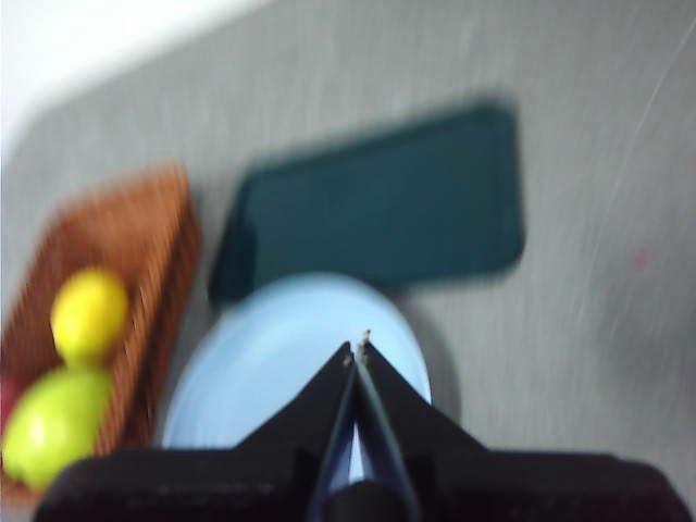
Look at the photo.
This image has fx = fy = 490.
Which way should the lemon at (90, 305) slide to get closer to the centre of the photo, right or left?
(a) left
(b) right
b

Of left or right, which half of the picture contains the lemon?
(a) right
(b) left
b

